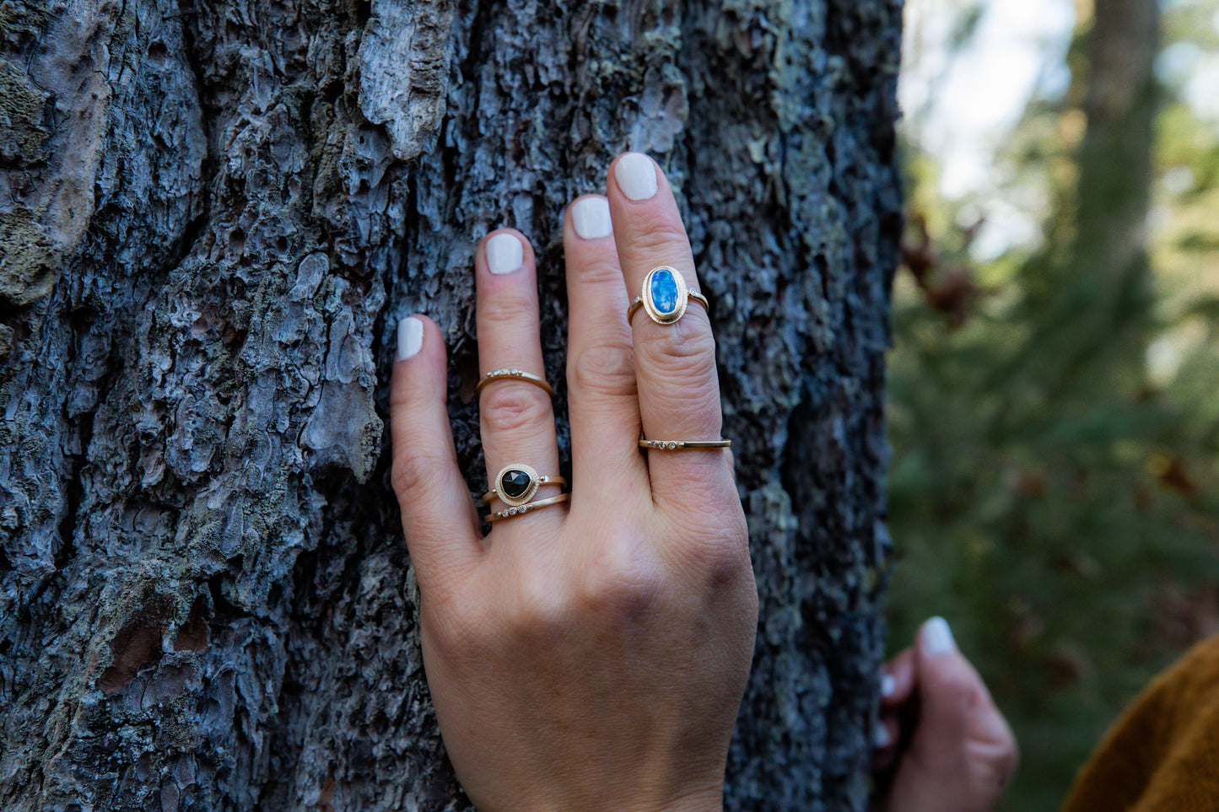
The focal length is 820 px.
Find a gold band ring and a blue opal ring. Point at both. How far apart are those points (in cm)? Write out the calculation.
Gold band ring: pixel (525, 508), depth ≈ 17.5 cm
Blue opal ring: pixel (665, 297), depth ≈ 17.2 cm
Gap in the image plane ≈ 5.3 cm
Depth gap = 17.5 − 17.2 = 0.3 cm
Straight-line distance = √(gap in the image plane² + depth gap²) = √(5.3² + 0.3²) = 5.3 cm
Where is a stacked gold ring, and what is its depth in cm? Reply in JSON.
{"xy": [520, 492], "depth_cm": 17.6}
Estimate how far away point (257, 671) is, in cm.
18.1
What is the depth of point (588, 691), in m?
0.17
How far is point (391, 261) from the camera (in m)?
0.19
